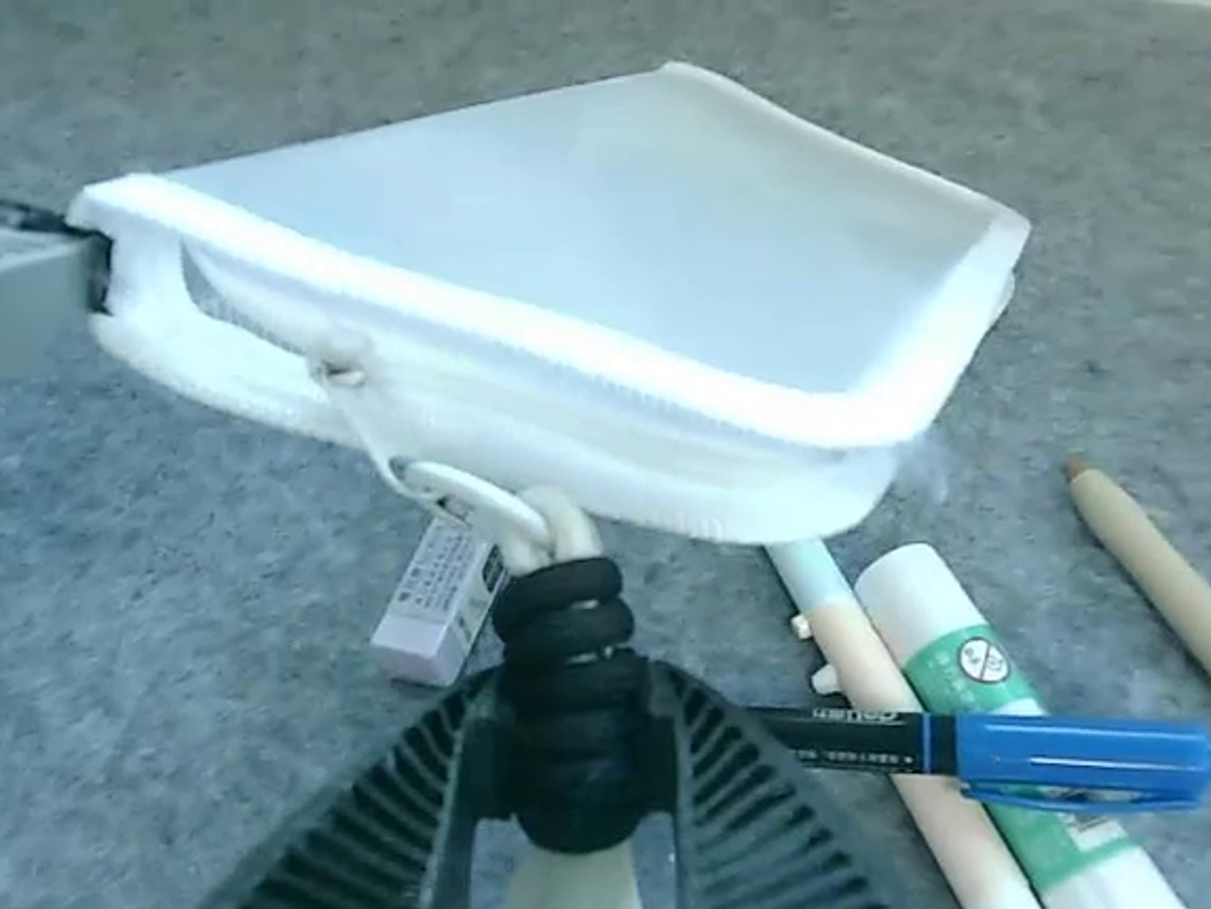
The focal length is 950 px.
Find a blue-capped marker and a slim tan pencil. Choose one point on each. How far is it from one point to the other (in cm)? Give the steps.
Blue-capped marker: at (988, 749), depth ≈ 16.3 cm
Slim tan pencil: at (1178, 603), depth ≈ 20.0 cm
Difference in the image plane ≈ 5.7 cm
Depth difference = 20.0 - 16.3 = 3.7 cm
Distance = √(difference in the image plane² + depth difference²) = √(5.7² + 3.7²) = 6.8 cm
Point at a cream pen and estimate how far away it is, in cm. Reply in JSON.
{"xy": [840, 626], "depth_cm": 19.7}
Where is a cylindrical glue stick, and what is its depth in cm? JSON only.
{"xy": [956, 645], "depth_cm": 18.5}
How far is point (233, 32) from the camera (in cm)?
39.9
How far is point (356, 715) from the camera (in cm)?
20.3
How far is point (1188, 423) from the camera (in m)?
0.24
